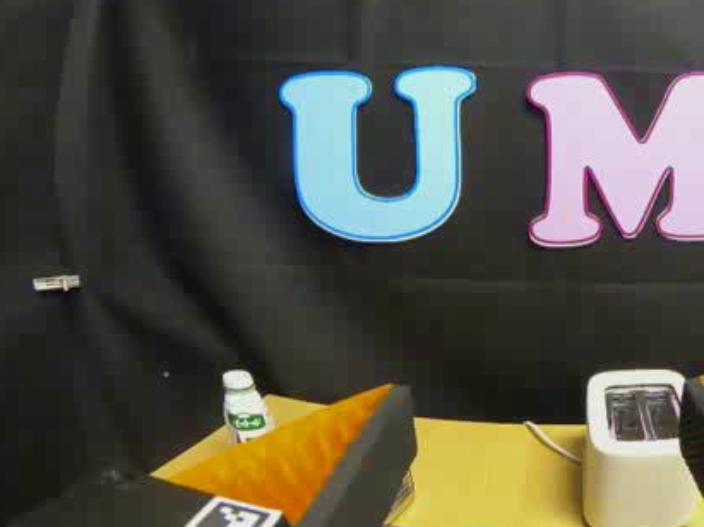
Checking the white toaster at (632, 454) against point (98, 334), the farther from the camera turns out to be point (98, 334).
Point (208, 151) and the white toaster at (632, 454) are 0.836m apart.
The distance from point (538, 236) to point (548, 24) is 0.382m.
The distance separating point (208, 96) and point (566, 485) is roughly 0.887m.
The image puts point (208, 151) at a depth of 0.953m.
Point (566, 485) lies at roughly 0.620m from the camera.
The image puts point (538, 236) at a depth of 0.812m.
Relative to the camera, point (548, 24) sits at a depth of 0.722m.
